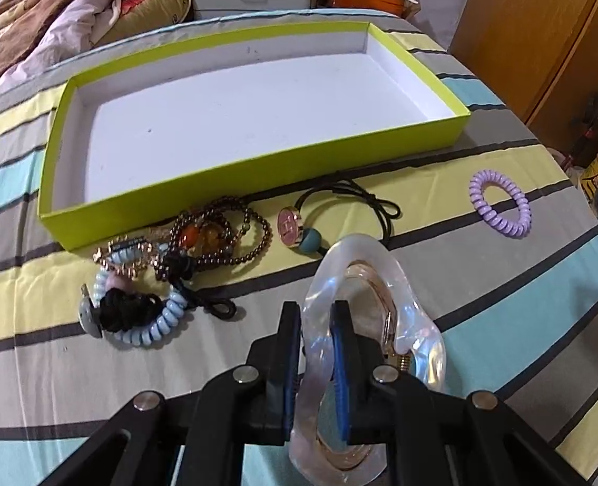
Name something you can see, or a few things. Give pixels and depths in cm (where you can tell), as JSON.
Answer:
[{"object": "purple coil hair tie", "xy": [500, 210]}, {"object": "pink charm", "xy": [290, 229], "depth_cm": 16.7}, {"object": "striped cover", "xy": [503, 329], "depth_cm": 15.1}, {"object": "light-blue coil hair tie", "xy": [160, 323]}, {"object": "lime-green tray", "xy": [192, 186], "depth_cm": 15.1}]

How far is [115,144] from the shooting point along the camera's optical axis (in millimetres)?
191

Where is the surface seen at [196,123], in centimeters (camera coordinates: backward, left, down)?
(-20.4, 7.1, -8.1)

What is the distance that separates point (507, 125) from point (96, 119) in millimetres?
356

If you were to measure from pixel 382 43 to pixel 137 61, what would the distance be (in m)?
0.213

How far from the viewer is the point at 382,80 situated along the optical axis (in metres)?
0.251

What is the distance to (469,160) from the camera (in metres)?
0.211

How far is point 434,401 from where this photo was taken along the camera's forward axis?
2.64 inches

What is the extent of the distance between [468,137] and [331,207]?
0.463 feet

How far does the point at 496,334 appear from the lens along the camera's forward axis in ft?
0.489

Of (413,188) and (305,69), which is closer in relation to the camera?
(413,188)

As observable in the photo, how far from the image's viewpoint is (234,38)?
226 mm

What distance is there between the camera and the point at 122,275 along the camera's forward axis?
0.449 ft

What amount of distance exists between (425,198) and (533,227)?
0.091m

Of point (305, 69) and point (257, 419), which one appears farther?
point (305, 69)

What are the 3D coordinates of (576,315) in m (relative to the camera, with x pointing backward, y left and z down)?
(-0.155, -0.186, 0.052)

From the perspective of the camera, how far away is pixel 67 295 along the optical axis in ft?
0.461

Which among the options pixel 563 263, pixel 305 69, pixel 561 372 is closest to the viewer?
pixel 561 372
